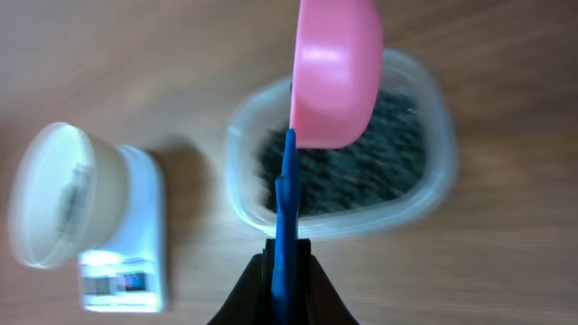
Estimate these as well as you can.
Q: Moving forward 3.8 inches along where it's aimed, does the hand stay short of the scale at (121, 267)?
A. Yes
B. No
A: A.
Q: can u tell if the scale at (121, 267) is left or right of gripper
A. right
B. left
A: B.
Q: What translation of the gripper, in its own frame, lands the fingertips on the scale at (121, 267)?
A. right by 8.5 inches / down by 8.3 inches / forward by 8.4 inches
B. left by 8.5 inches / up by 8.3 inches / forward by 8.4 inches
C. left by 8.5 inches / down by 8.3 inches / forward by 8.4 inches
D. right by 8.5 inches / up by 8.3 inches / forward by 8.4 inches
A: C.
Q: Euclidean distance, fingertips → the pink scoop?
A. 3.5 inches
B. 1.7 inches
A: A.
